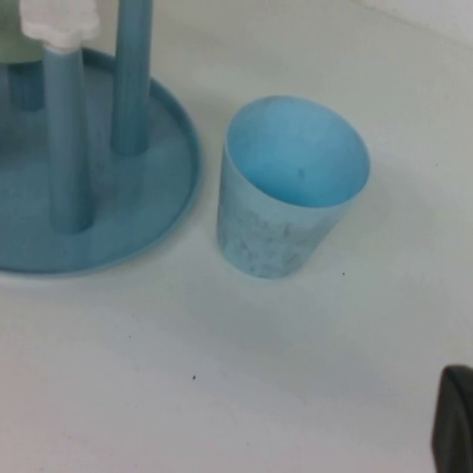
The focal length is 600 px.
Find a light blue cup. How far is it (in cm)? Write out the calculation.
Position in the image: (296, 162)
Edge pixels: (224, 256), (329, 109)
Apparent size = sqrt((329 - 224)^2 + (256 - 109)^2) = 181 px
Physical size: about 10.4 cm
Distance = focal length * physical size / apparent size = 600 * 10.4 / 181 = 34.5 cm
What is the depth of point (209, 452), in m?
0.299
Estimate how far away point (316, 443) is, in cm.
31.4
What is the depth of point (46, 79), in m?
0.258
